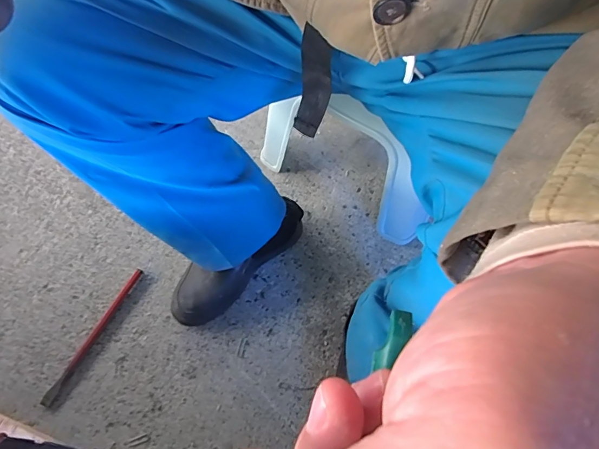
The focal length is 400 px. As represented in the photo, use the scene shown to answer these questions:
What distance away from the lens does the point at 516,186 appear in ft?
0.49

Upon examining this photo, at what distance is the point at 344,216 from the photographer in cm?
76.7

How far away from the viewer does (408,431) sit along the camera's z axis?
7.1 cm

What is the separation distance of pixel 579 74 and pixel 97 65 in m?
0.37

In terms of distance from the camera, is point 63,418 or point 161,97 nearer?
point 161,97

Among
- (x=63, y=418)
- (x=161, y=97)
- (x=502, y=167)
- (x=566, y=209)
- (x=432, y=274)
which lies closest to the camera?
(x=566, y=209)

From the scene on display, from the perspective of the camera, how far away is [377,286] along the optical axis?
521 mm

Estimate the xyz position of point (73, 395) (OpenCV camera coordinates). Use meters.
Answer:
(-0.341, 0.258, 0.597)

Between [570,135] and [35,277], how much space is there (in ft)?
2.54

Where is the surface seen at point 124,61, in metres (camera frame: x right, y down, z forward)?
(-0.162, -0.151, 0.367)

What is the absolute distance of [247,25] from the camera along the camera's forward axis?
38.4 cm

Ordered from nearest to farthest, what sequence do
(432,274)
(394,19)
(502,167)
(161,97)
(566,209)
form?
(566,209) < (502,167) < (394,19) < (432,274) < (161,97)

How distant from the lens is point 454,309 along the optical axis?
9.0 centimetres

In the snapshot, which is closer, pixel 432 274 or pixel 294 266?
pixel 432 274

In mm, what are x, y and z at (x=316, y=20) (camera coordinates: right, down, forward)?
(11, -136, 264)

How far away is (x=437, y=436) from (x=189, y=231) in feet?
1.71

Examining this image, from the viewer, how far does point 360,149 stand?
85.0 centimetres

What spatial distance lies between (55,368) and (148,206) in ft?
1.06

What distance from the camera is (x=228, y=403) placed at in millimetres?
605

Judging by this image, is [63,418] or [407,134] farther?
[63,418]

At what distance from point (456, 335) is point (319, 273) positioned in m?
0.63

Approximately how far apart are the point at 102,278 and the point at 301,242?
35.2cm

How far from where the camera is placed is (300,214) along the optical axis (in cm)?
68.5
